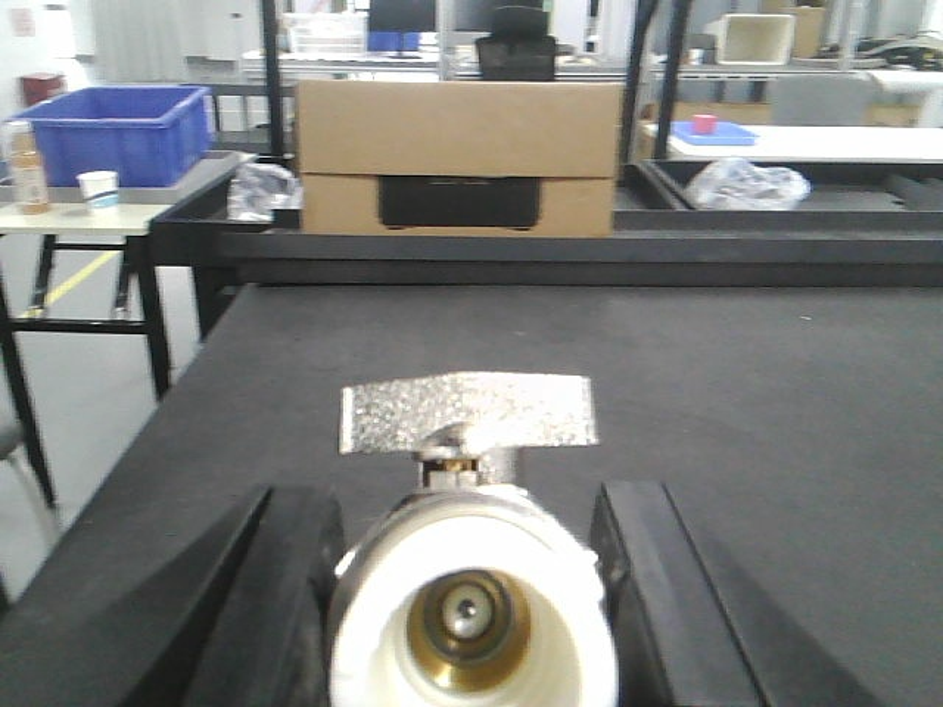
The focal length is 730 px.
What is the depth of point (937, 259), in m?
1.04
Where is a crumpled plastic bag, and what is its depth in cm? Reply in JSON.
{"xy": [744, 183], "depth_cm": 164.9}
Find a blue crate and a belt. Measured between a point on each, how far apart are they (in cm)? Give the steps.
Blue crate: at (111, 128), depth: about 147.5 cm
Belt: at (766, 383), depth: about 80.9 cm
Difference across the image: about 113.1 cm
Depth difference = 147.5 - 80.9 = 66.6 cm
Straight-line distance = sqrt(difference across the image^2 + depth difference^2) = sqrt(113.1^2 + 66.6^2) = 131.3 cm
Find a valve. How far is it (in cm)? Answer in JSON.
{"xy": [472, 626], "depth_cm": 10.6}
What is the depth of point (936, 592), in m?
0.53
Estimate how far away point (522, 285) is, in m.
1.06
